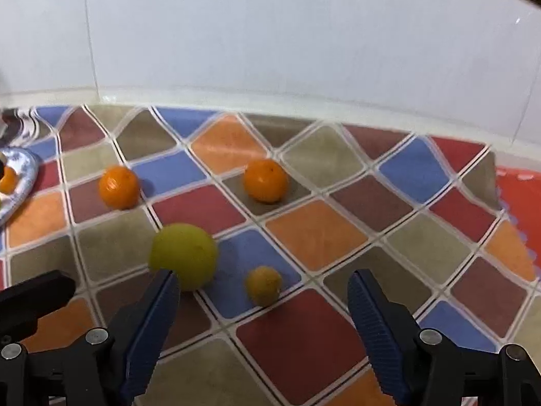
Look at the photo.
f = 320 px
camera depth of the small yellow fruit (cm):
21
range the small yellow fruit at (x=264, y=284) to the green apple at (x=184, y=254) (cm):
6
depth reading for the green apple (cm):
21
